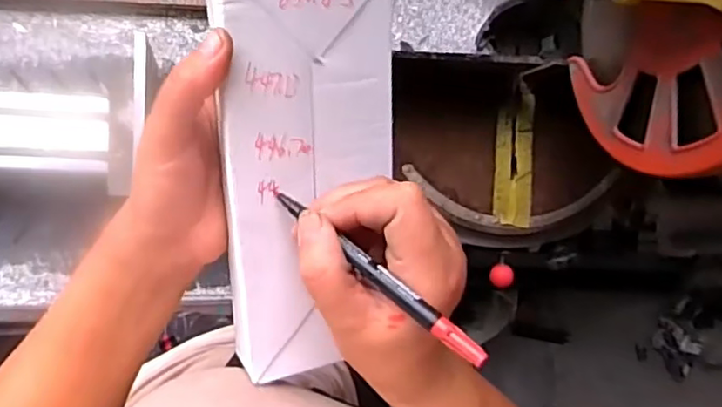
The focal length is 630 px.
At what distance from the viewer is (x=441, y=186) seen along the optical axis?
80.0cm

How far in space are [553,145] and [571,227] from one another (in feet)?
0.379

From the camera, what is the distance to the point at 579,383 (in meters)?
1.692

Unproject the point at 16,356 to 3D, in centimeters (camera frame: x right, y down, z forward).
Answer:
(-20.9, 9.3, 36.3)

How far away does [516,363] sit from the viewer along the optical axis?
164.3 cm

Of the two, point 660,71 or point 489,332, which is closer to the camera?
point 660,71

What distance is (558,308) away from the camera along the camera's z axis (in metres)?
1.580

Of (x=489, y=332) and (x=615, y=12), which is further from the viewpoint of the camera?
(x=489, y=332)

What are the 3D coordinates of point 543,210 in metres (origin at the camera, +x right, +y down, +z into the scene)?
(0.233, 0.009, 0.830)

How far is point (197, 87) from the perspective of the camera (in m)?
0.285

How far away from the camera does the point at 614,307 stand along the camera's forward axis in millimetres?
1584

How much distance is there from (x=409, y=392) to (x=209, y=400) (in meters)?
0.107

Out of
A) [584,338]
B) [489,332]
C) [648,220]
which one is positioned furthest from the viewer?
[584,338]

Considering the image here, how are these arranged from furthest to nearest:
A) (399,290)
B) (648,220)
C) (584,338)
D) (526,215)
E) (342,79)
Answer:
(584,338) → (648,220) → (526,215) → (342,79) → (399,290)

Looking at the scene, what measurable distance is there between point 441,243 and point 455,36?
0.526 m

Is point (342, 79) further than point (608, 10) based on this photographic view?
No

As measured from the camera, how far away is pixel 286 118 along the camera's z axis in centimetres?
31.7

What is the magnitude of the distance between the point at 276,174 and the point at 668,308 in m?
1.528

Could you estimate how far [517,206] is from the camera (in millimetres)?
826

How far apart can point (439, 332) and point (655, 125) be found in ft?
1.242

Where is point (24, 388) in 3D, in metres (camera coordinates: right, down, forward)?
(-0.197, 0.109, 0.351)

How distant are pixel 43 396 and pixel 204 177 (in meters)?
0.165

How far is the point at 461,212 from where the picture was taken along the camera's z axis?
0.811 meters
